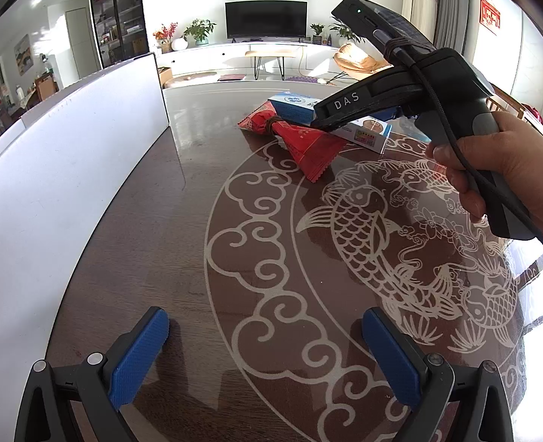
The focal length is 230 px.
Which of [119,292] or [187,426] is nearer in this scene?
[187,426]

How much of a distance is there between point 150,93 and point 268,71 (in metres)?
2.488

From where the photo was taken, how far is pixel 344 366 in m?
0.094

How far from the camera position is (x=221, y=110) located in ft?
0.953

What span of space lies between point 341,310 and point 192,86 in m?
0.473

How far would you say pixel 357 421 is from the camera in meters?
0.074

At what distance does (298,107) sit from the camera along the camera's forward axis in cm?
20.3

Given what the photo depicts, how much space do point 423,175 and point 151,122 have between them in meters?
0.299

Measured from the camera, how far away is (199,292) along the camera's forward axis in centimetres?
12.0

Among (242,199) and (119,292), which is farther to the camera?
(242,199)

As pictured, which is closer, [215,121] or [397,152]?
[397,152]

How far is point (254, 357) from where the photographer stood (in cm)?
9.8

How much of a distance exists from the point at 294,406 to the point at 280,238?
98mm

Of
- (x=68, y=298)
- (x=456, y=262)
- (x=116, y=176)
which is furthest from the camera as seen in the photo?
(x=116, y=176)

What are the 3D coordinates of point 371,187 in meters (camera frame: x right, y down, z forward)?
(0.085, -0.030, 0.183)

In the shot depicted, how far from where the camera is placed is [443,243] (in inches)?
5.76

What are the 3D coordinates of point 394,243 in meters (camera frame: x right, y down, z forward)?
(0.086, 0.014, 0.145)

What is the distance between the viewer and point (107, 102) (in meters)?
0.142

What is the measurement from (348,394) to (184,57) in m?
2.997

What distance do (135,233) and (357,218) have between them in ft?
0.529

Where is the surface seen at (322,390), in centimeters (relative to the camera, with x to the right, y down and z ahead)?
(2.5, 7.9, 8.7)

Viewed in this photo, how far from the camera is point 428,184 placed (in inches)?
7.66

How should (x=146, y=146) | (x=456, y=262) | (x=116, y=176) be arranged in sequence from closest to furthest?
(x=456, y=262) → (x=116, y=176) → (x=146, y=146)
